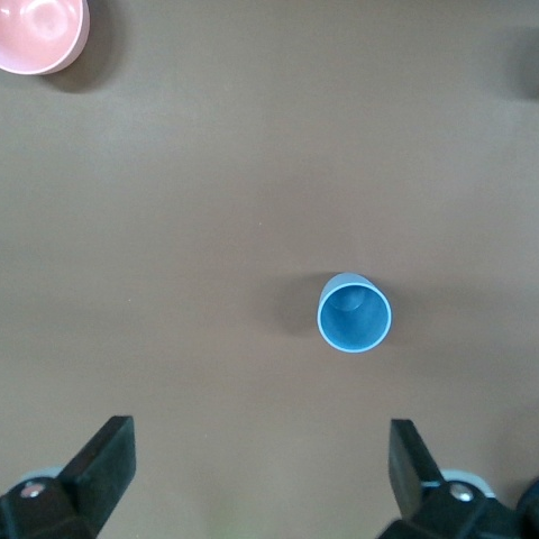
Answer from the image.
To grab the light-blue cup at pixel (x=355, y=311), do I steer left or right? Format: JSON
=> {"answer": "right"}
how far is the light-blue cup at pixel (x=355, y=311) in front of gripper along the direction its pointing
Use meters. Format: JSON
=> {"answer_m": 0.393}
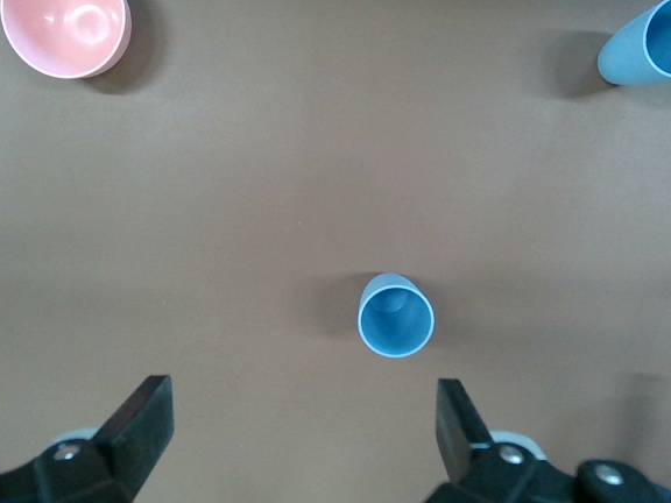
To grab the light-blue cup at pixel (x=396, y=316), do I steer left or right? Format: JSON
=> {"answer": "right"}
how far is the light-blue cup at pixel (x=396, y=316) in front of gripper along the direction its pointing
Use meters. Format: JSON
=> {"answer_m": 0.383}
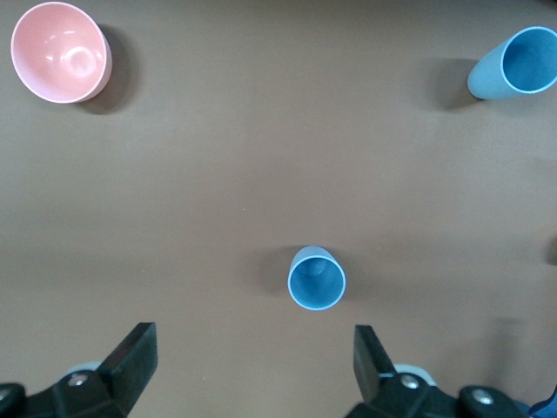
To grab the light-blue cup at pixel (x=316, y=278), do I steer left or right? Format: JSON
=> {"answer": "right"}
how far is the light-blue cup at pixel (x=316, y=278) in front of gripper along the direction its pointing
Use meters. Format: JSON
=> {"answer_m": 0.379}
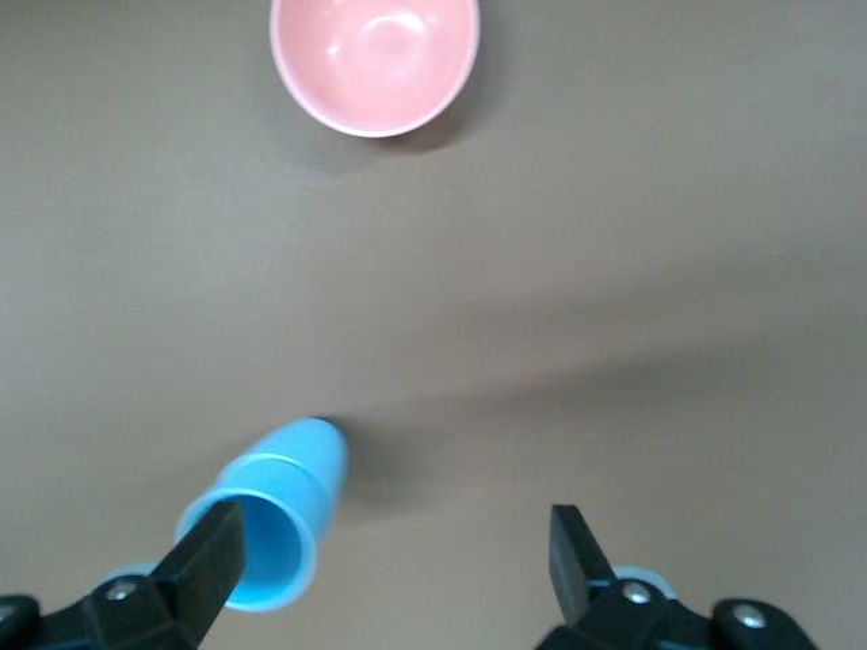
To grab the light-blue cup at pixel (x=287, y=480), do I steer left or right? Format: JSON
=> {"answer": "left"}
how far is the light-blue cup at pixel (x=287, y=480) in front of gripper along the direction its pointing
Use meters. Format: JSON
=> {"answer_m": 0.159}
